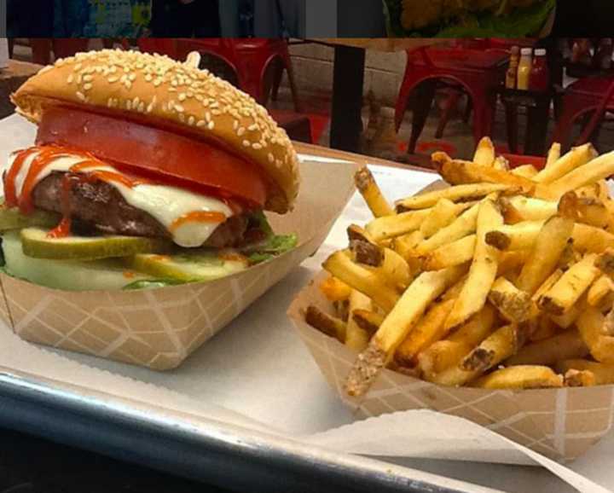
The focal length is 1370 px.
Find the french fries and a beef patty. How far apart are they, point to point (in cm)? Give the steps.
French fries: at (398, 327), depth ≈ 43.8 cm
Beef patty: at (119, 211), depth ≈ 51.5 cm
Difference in the image plane ≈ 10.7 cm
Depth difference = 51.5 − 43.8 = 7.7 cm
Distance = √(difference in the image plane² + depth difference²) = √(10.7² + 7.7²) = 13.2 cm
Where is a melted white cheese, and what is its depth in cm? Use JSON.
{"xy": [147, 200], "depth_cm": 51.1}
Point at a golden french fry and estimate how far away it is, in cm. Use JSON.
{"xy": [477, 269], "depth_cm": 44.6}
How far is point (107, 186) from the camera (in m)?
0.513
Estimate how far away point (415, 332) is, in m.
0.445
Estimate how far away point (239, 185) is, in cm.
53.6
